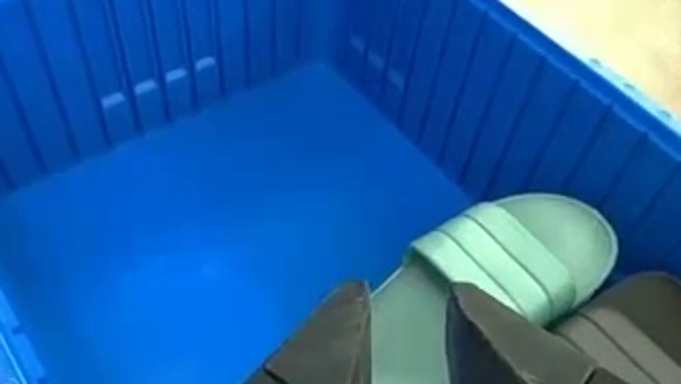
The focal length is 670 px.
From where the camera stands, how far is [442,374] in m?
0.452

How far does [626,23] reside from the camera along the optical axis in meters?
2.314

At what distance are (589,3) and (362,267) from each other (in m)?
2.115

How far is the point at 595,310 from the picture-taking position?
447mm

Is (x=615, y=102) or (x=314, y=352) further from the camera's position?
(x=615, y=102)

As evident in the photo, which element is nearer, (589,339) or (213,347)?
(589,339)

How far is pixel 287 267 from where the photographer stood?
59.0cm

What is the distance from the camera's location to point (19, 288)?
21.78 inches

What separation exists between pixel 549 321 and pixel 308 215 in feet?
0.832

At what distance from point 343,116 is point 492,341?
2.075 ft

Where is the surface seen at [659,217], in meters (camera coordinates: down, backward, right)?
(0.019, -0.476, 0.230)

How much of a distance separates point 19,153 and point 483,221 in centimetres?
40.3

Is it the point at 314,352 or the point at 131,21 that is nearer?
the point at 314,352

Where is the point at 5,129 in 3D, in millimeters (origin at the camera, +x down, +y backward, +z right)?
(-52, -567, -279)

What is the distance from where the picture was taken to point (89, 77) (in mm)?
588

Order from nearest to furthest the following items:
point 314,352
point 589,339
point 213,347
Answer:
point 314,352 → point 589,339 → point 213,347

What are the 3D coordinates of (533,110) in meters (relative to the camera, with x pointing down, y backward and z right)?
(-0.065, -0.536, 0.155)

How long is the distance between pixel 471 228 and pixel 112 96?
1.143 feet

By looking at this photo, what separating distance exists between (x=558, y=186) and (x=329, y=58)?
0.310m

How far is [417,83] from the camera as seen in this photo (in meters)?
0.643

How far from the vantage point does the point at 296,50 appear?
722mm

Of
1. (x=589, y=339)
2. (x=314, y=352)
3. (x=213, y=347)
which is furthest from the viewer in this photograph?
(x=213, y=347)

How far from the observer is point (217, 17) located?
632 mm
